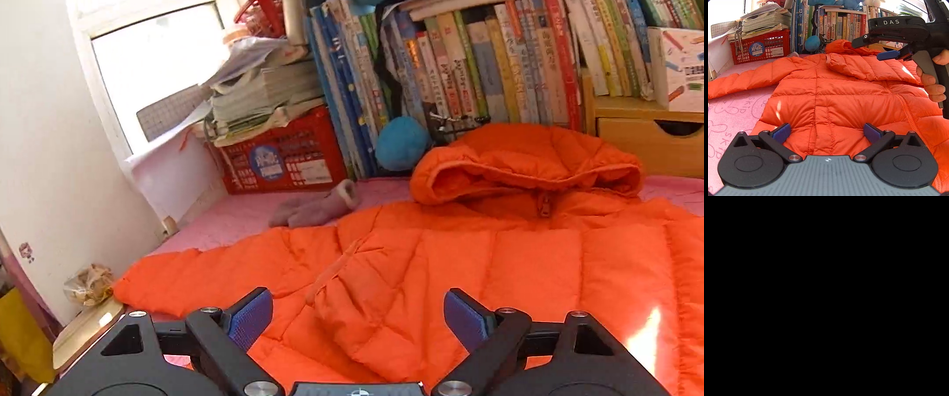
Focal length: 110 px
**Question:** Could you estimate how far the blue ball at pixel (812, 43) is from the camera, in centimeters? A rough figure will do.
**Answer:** Along the camera's viewing axis, the blue ball at pixel (812, 43) is 45cm out.

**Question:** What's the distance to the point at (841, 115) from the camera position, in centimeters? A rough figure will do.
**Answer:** The camera is separated from the point at (841, 115) by 15cm.

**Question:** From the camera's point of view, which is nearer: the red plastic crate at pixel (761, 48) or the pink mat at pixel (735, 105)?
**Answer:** Between the red plastic crate at pixel (761, 48) and the pink mat at pixel (735, 105), the lens is nearest to the pink mat.

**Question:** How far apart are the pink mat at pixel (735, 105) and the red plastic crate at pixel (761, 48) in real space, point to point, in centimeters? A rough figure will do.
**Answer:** The vector from the pink mat at pixel (735, 105) to the red plastic crate at pixel (761, 48) has a length of 40cm.

